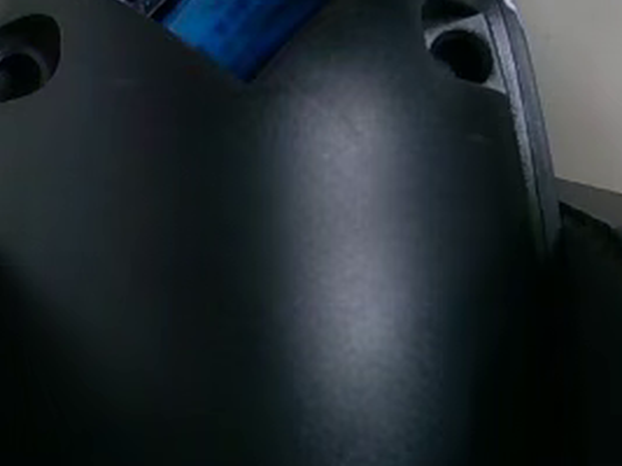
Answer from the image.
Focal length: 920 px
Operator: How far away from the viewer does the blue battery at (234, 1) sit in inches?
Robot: 3.2 in
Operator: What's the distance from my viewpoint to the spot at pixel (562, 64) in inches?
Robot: 4.6 in
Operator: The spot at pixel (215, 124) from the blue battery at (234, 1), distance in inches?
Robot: 0.5 in
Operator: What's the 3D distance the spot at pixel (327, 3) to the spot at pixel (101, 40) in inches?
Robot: 0.8 in
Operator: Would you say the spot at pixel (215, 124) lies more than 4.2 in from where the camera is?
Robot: No
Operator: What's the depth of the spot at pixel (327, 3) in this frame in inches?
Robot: 3.3 in
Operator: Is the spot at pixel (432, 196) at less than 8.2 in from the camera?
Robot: Yes
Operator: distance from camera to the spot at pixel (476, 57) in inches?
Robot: 3.5 in
